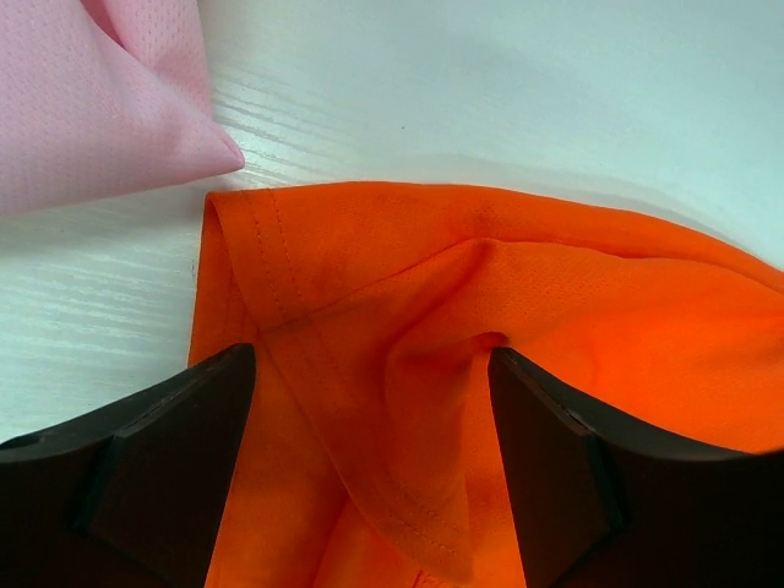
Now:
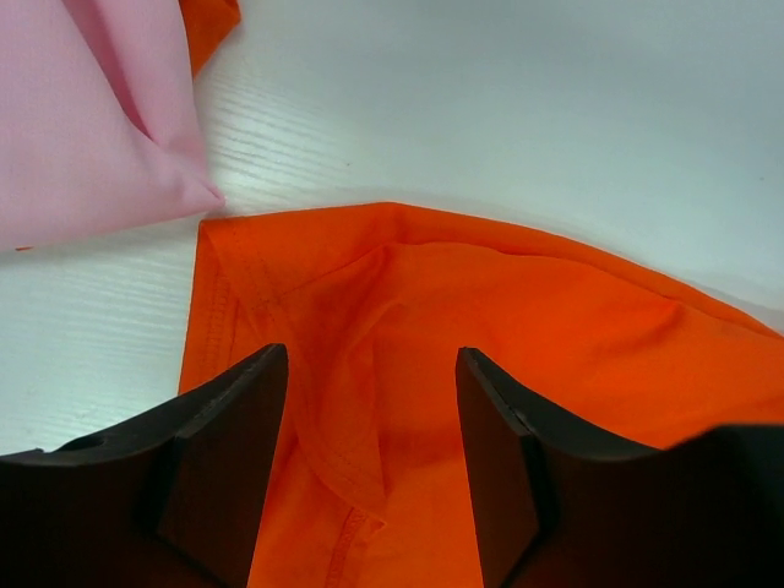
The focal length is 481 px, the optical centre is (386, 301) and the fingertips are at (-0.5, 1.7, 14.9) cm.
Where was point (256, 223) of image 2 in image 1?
[284, 199]
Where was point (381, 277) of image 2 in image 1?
[458, 287]
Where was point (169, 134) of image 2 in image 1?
[157, 44]
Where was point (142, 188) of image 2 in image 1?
[113, 128]
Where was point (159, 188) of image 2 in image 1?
[141, 129]
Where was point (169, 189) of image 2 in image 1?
[157, 132]
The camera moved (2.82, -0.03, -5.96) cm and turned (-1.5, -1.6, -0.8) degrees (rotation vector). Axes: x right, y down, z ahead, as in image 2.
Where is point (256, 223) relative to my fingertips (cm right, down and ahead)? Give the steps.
Match in image 1: (284, 199)
Lens distortion: small
With the camera's turn undone = (284, 199) rotated by (1.5, 1.6, 0.8) degrees = (299, 185)
Shift in x = 299 - 256 = 43 px
Pixels from centre = 299 - 386 = -87 px
Depth = (focal length * move right - pixels from centre * move ahead) / shift = (481 * 2.82 - (-87) * (-5.96)) / 43 = (1356.42 - 518.52) / 43 = 837.9 / 43 = 19.5 cm
Right of the camera = (x - centre x) * depth / focal length = (256 - 386) * 19.5 / 481 = -5.3 cm
Down from the camera = (y - centre y) * depth / focal length = (223 - 301) * 19.5 / 481 = -3.2 cm
Offset = (right, down, depth) - fingertips = (-5.3, -3.2, 19.5) - (-0.5, 1.7, 14.9) = (-4.8, -4.9, 4.6) cm
If I closed now, would that point be between the fingertips? no
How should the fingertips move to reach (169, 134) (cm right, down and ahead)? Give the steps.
Match in image 1: (157, 44)
Lens distortion: small
With the camera's turn undone = (157, 44) rotated by (1.5, 1.6, 0.8) degrees = (174, 28)
Shift in y = 28 - 134 = -106 px
Pixels from centre = 28 - 301 = -273 px
Depth = (focal length * move down - pixels from centre * move ahead) / shift = (481 * (-0.03) - (-273) * (-5.96)) / (-106) = (-14.43 - 1627.08) / (-106) = -1641.51 / (-106) = 15.5 cm
Right of the camera: about -7.1 cm
Down from the camera: about -5.5 cm
Offset = (right, down, depth) - fingertips = (-7.1, -5.5, 15.5) - (-0.5, 1.7, 14.9) = (-6.6, -7.2, 0.6) cm
If I closed now, would that point be between the fingertips? no
